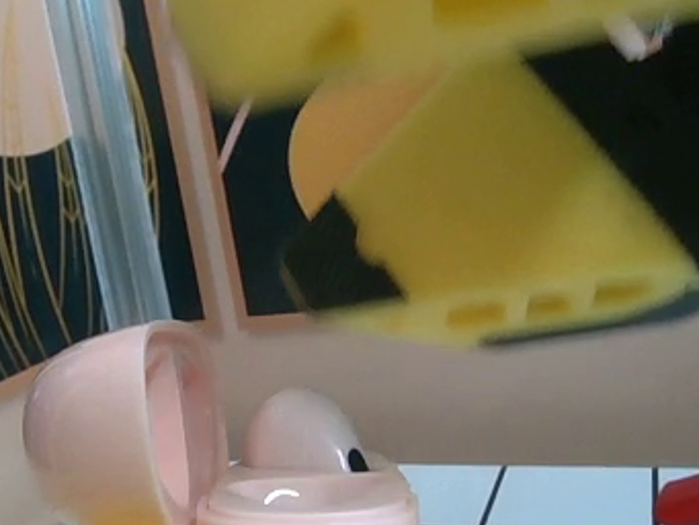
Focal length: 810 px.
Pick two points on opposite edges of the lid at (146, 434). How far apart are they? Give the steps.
Real size ≈ 2.1 cm
Edge pixels: (27, 456), (222, 421)
Size in pixels = √((222 - 27)² + (456 - 421)²) = 198 px
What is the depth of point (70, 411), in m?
0.08
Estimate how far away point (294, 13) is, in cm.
6.6
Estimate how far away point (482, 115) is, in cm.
13.8
